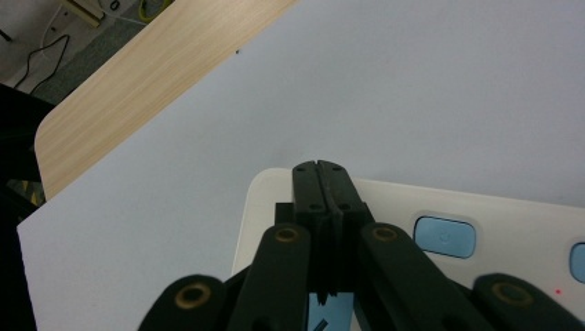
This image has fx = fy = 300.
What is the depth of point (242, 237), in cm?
12.1
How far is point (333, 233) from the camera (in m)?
0.077
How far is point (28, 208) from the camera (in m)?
1.003
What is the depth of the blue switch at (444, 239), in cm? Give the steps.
True span ≈ 1.1 cm
Opposite edges: (442, 253), (448, 219)
Apparent span = √((448 - 442)² + (253 - 219)²) = 35 px
Distance from the camera = focal length · true span / apparent span = 300 · 1.1 / 35 = 9.4 cm
